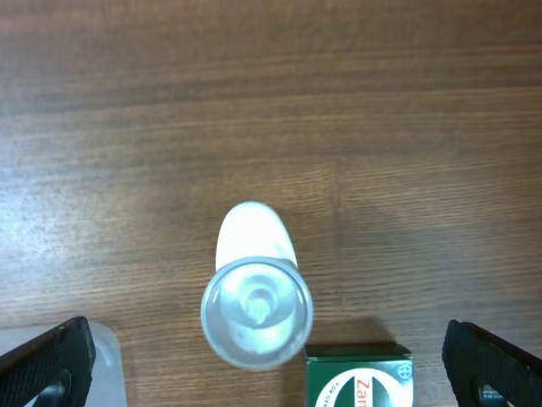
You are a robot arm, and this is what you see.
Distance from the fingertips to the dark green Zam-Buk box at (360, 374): 13.9 centimeters.
